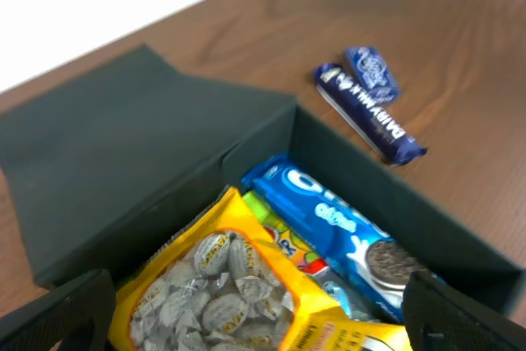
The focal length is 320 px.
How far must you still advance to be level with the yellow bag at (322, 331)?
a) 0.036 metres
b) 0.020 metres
a
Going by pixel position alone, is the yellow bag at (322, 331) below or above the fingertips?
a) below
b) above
a
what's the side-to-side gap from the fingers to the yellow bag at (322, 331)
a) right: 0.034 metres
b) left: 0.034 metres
a
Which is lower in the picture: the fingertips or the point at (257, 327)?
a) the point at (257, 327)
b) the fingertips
a
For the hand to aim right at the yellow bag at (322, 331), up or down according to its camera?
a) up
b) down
b
